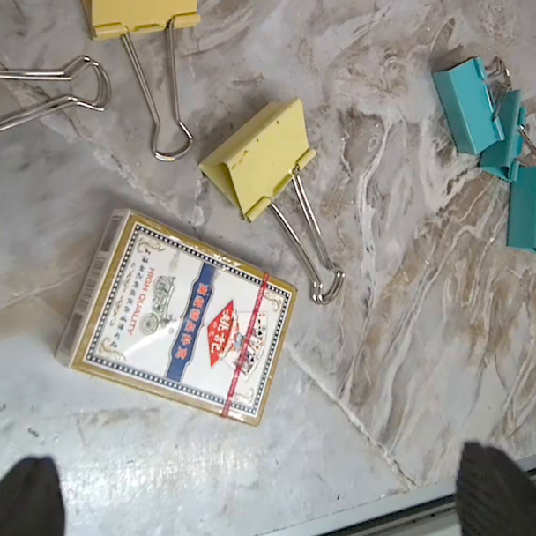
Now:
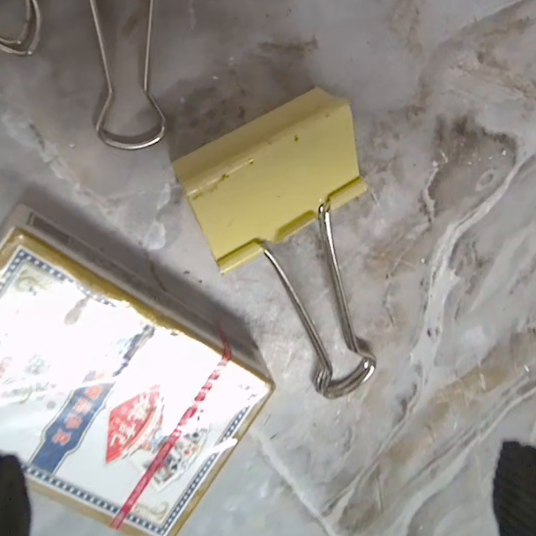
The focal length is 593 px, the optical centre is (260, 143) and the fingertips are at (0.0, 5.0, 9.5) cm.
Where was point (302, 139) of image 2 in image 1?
[280, 122]
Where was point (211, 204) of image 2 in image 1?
[240, 172]
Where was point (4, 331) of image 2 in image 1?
[136, 283]
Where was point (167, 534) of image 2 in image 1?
[257, 413]
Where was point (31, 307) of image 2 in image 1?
[148, 263]
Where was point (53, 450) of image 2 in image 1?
[178, 363]
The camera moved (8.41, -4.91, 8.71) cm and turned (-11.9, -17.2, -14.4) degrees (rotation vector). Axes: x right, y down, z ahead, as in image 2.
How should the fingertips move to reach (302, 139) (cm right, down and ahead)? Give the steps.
Match in image 1: (280, 122)
Lens distortion: small
Corrected for the turn = (280, 122) rotated by (11.9, 17.2, 14.4) degrees = (489, 21)
Disparity in x = 489 - 302 = 187 px
Pixels from centre = 489 - 260 = 229 px
Depth = (focal length * move right - pixels from centre * move ahead) / disparity = (593 * 8.41 - 229 * 8.71) / 187 = (4987.13 - 1994.59) / 187 = 2992.54 / 187 = 16.0 cm
Right of the camera = (x - centre x) * depth / focal length = (302 - 260) * 16.0 / 593 = 1.1 cm
Down from the camera = (y - centre y) * depth / focal length = (139 - 143) * 16.0 / 593 = -0.1 cm
Offset = (right, down, depth) - fingertips = (1.1, -0.1, 16.0) - (0.0, 5.0, 9.5) = (1.1, -5.1, 6.5) cm
Between the fingers? no
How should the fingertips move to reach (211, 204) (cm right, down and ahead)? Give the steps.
Match in image 1: (240, 172)
Lens distortion: small
Corrected for the turn = (240, 172) rotated by (11.9, 17.2, 14.4) degrees = (430, 64)
Disparity in x = 430 - 211 = 219 px
Pixels from centre = 430 - 260 = 170 px
Depth = (focal length * move right - pixels from centre * move ahead) / disparity = (593 * 8.41 - 170 * 8.71) / 219 = (4987.13 - 1480.7) / 219 = 3506.43 / 219 = 16.0 cm
Right of the camera = (x - centre x) * depth / focal length = (211 - 260) * 16.0 / 593 = -1.3 cm
Down from the camera = (y - centre y) * depth / focal length = (204 - 143) * 16.0 / 593 = 1.6 cm
Offset = (right, down, depth) - fingertips = (-1.3, 1.6, 16.0) - (0.0, 5.0, 9.5) = (-1.3, -3.4, 6.5) cm
Between the fingers? no
